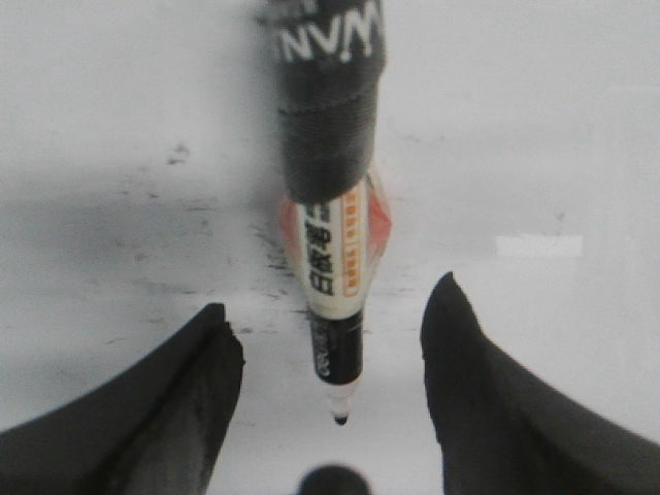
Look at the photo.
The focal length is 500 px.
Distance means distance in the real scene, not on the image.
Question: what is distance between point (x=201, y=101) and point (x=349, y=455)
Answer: about 16.6 centimetres

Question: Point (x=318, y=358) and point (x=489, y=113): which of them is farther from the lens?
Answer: point (x=318, y=358)

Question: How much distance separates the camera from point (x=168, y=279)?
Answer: about 15.9 centimetres

